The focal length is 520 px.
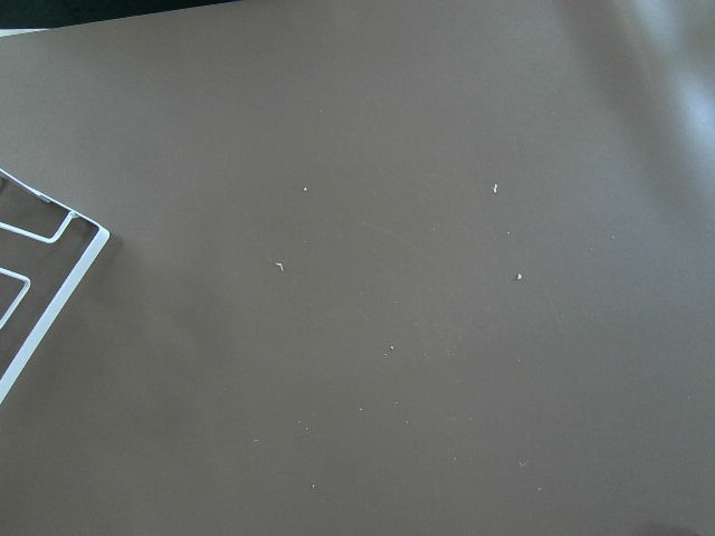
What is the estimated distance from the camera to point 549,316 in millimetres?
381

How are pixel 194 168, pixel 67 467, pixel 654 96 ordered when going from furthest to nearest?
1. pixel 654 96
2. pixel 194 168
3. pixel 67 467

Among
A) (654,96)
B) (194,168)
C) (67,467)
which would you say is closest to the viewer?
(67,467)

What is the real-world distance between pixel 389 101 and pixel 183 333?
0.785 feet

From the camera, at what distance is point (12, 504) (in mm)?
339

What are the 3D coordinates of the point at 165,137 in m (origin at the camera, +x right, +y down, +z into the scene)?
(-0.149, -0.103, 0.403)

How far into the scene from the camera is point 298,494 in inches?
13.63

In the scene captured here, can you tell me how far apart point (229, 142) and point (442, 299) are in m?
0.204

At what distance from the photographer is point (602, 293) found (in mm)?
386

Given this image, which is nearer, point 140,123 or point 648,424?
point 648,424

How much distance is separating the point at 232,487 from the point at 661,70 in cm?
46.8

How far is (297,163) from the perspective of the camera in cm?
40.2

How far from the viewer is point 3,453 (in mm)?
346

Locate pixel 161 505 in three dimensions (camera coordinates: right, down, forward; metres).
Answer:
(-0.130, 0.155, 0.342)

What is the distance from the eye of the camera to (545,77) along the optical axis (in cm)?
42.8

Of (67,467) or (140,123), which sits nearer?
(67,467)

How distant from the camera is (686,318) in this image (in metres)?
0.384

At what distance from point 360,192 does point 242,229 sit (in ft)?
0.305

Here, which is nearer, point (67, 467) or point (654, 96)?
point (67, 467)

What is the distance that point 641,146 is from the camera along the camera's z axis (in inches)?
16.38

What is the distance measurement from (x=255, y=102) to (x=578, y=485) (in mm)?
369

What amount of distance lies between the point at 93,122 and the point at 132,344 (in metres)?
0.178

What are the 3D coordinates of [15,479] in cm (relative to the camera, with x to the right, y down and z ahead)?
(-22.8, 13.9, 34.3)
